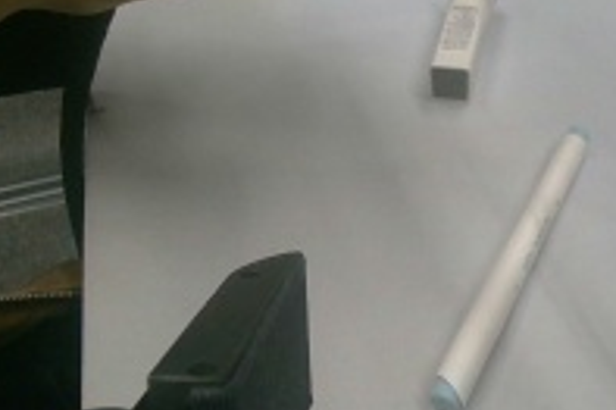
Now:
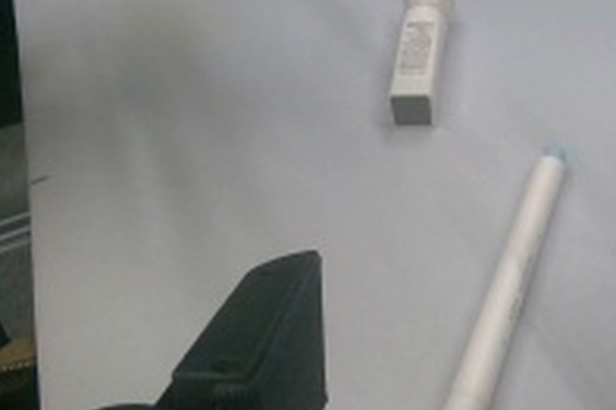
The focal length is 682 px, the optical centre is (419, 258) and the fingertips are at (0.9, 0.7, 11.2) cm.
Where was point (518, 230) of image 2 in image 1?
[538, 197]
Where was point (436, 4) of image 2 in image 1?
out of view
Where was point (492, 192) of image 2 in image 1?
[517, 162]
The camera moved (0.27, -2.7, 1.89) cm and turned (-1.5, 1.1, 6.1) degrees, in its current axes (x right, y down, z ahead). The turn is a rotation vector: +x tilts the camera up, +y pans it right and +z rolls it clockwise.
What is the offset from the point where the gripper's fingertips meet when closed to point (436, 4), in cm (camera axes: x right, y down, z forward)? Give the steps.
Match in image 1: out of view, so can't triangulate
Estimated depth: about 33.2 cm
Right of the camera = (x - centre x) * depth / focal length = (436 - 419) * 33.2 / 682 = 0.8 cm
Down from the camera = (y - centre y) * depth / focal length = (4 - 258) * 33.2 / 682 = -12.4 cm
From the fingertips = (right, down, depth) - fingertips = (0.8, -12.4, 33.2) - (0.9, 0.7, 11.2) = (-0.1, -13.1, 22.0) cm
Is that point where the fingertips would close? no
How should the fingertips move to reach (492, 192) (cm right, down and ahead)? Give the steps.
Match in image 1: (517, 162)
Lens distortion: small
Corrected for the turn = (517, 162) rotated by (1.5, -1.1, -6.1) degrees = (492, 135)
Disparity in y = 135 - 192 = -57 px
Pixels from centre = 135 - 258 = -123 px
Depth = (focal length * move down - pixels from centre * move ahead) / disparity = (682 * (-2.7) - (-123) * 1.89) / (-57) = (-1841.4 - (-232.47)) / (-57) = -1608.93 / (-57) = 28.2 cm
Right of the camera = (x - centre x) * depth / focal length = (492 - 419) * 28.2 / 682 = 3.0 cm
Down from the camera = (y - centre y) * depth / focal length = (192 - 258) * 28.2 / 682 = -2.7 cm
From the fingertips = (right, down, depth) - fingertips = (3.0, -2.7, 28.2) - (0.9, 0.7, 11.2) = (2.1, -3.4, 17.0) cm
Is that point where the fingertips would close? no
